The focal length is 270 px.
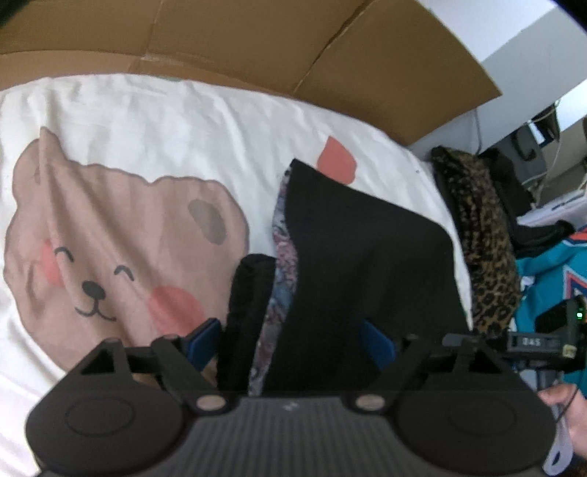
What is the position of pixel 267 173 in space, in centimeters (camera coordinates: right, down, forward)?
(-2.3, -6.8, 22.7)

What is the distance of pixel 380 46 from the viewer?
0.237 metres

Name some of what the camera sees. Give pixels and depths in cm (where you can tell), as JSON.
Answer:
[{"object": "folded black garment", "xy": [367, 257]}, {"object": "white bear-print sheet", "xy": [128, 121], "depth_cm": 17.2}, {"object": "teal jersey", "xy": [550, 279]}]

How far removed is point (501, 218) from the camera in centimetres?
35.0

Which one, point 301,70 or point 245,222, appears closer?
point 245,222

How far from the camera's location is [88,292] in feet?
0.372

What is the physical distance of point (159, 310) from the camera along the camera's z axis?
13.8cm

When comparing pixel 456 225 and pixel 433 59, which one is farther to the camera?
pixel 456 225

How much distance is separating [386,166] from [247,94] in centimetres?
19.9

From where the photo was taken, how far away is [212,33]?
0.224 meters

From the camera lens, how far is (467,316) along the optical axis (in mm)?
303

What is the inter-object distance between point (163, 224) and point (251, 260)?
0.064 m

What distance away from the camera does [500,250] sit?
31.8 centimetres

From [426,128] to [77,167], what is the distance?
1.514 feet

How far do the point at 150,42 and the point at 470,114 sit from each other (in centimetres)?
51.0

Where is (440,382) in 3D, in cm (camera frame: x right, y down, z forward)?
(4.1, 3.7, 6.0)

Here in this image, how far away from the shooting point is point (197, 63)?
0.843ft

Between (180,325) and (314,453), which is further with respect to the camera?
(180,325)
